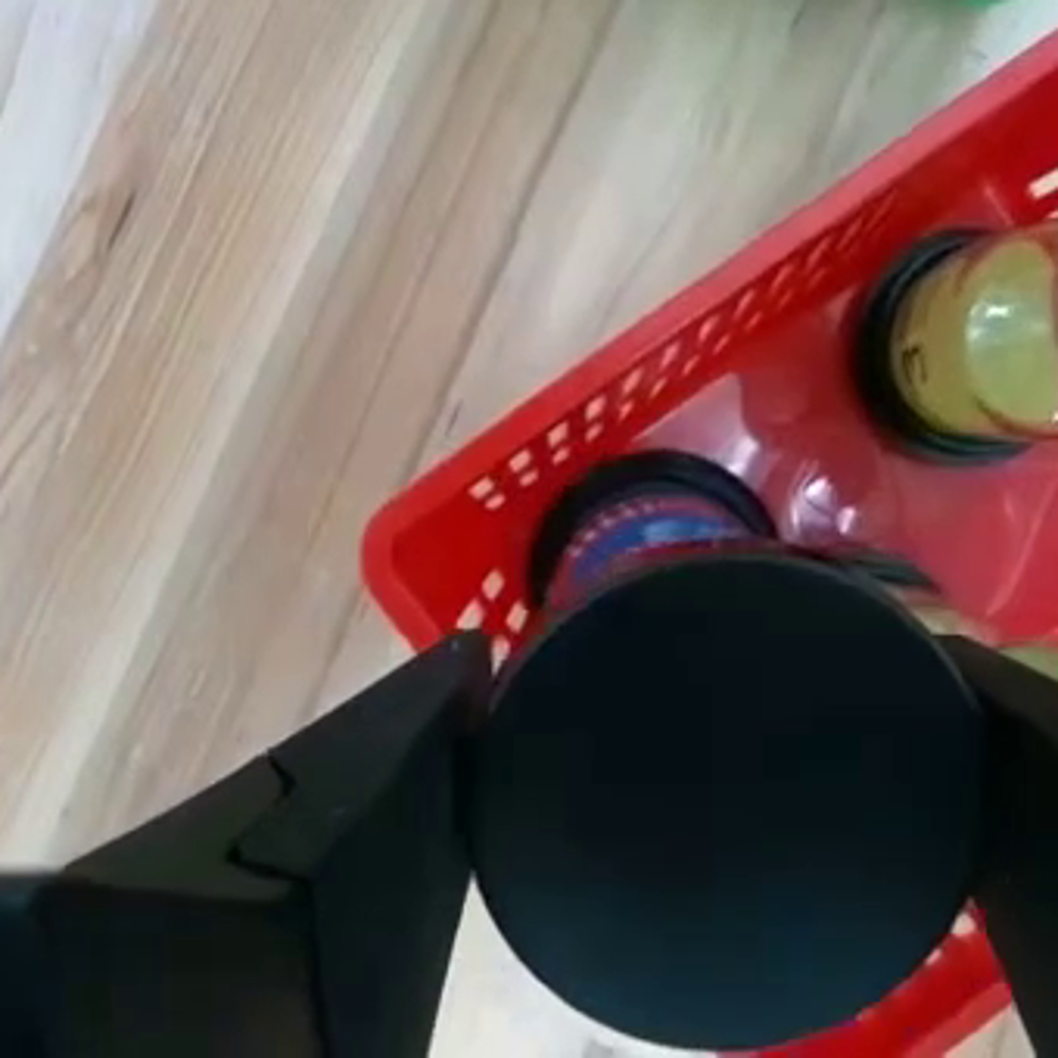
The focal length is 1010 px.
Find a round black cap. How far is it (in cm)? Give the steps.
Pixel: (735, 844)
Edges: (471, 801), (981, 801)
Apparent span = 981 − 471 = 510 px
True span ≈ 4.4 cm
Distance = focal length × true span ÷ apparent span = 1010 × 4.4 ÷ 510 = 8.7 cm
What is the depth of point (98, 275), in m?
0.185
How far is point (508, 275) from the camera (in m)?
0.194
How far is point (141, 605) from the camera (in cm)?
18.8
